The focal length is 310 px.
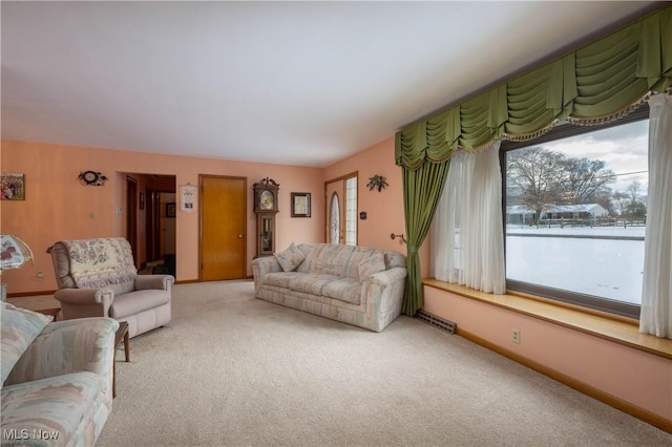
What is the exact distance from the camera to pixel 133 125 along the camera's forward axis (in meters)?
4.02

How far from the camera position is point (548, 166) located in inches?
114

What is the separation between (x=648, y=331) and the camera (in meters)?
2.05

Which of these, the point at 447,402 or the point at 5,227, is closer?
the point at 447,402

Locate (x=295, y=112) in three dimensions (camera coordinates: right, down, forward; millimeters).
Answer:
(-465, -1273, 3562)

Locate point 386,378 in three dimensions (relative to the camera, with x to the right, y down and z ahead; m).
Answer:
(0.40, 1.21, 2.43)

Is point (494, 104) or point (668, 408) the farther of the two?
point (494, 104)

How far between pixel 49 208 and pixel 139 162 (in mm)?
1510

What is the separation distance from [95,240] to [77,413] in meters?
2.78

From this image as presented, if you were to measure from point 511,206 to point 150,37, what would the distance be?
346 cm

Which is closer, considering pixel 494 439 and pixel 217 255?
pixel 494 439

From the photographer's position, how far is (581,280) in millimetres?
2627

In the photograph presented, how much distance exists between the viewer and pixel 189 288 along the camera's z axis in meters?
5.57

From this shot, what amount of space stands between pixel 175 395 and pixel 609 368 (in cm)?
297

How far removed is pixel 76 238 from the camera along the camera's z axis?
518 centimetres

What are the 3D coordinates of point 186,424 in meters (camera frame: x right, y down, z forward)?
(-0.90, 1.21, 1.87)

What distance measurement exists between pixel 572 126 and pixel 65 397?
3.77 m

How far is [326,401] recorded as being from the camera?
211 cm

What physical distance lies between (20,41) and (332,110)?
8.31 feet

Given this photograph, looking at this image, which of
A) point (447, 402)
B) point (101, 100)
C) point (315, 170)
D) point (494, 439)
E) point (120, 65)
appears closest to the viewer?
point (494, 439)

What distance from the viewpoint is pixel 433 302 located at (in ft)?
12.1

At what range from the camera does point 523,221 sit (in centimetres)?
312

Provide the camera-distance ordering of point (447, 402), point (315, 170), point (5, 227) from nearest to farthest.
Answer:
point (447, 402) → point (5, 227) → point (315, 170)
